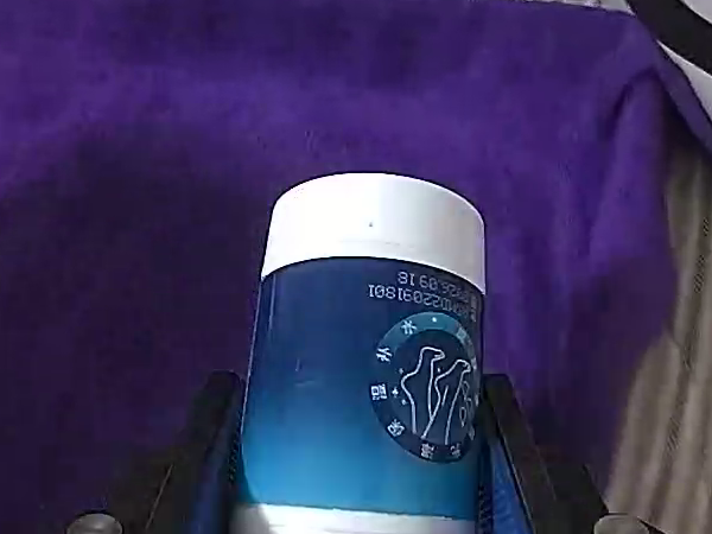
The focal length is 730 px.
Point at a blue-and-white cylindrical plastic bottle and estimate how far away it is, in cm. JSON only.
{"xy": [362, 423], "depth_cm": 9.4}
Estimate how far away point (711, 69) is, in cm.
17.6
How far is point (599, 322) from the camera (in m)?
0.161
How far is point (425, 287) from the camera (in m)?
0.104
